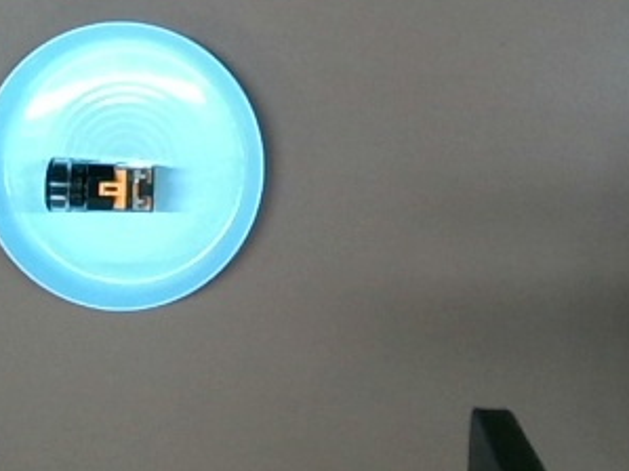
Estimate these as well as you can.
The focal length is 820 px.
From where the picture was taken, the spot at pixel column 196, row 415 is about 22 inches away.
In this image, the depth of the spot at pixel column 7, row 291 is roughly 22 inches.
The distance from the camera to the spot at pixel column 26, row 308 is 22 inches.
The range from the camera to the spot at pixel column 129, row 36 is 20 inches.
